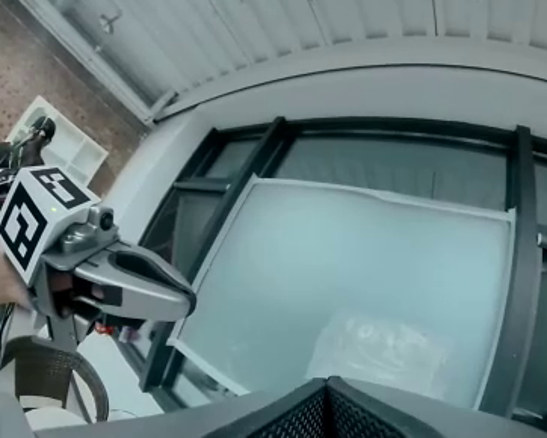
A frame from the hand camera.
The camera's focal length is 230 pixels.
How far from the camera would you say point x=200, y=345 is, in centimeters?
Approximately 122.2 cm.
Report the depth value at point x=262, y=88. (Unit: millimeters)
Close to 1697 mm.
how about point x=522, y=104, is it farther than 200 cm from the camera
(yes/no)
No
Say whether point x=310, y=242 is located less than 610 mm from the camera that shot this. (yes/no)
No
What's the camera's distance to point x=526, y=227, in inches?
It's 21.6 in away.
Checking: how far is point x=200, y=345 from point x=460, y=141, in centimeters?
roughly 193.2 cm
